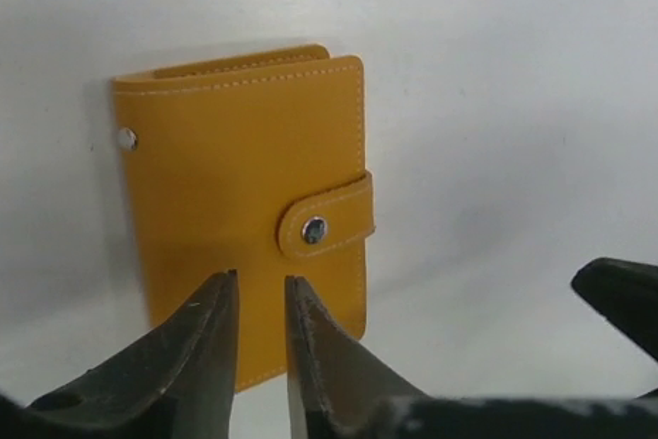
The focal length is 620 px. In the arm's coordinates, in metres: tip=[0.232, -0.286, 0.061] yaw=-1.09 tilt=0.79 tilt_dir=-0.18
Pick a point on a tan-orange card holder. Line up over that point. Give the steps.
Tan-orange card holder: pixel (242, 132)
Where the gripper would land: (197, 241)
Error right in the image: about 0.015 m
Error up in the image: about 0.031 m
Image right, in the arm's axes = (cos(yaw), sin(yaw)) = (cos(-1.09), sin(-1.09)) = (0.462, -0.887)
Image up, in the arm's axes = (-sin(yaw), cos(yaw)) = (0.887, 0.462)
Move = error right * image right + error up * image up = 0.015 * (0.462, -0.887) + 0.031 * (0.887, 0.462) = (0.034, 0.001) m
Goal = tip + move = (0.232, -0.286) + (0.034, 0.001) = (0.266, -0.285) m
Distance to move = sqrt(0.034^2 + 0.001^2) = 0.034 m
Lined up before moving (within 0.02 m)? 0.034 >= 0.02, so no
